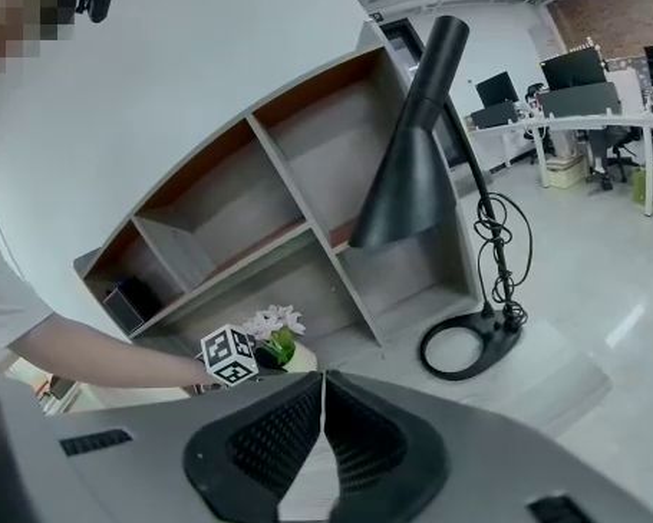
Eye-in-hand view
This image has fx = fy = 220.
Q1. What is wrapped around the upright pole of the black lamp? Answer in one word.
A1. Cable

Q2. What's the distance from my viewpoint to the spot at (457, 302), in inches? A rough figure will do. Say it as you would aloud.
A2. Nineteen inches

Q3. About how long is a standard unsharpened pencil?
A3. A standard unsharpened pencil is about 19 centimetres long, or roughly 7.5 inches.

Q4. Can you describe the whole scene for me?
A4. A gripper with two dark jaws points toward a grey shelving unit, with a black lamp and a potted plant nearby. A person's arm reaches in from the left near a cube with black and white marker patterns. In the background there is an office area with white desks, monitors and a brick wall.

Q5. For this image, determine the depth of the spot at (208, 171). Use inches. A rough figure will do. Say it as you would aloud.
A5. Eighteen inches

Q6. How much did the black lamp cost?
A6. I can't tell the lamp's price from a photo.

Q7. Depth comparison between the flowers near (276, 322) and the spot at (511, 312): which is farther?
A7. The flowers near (276, 322)

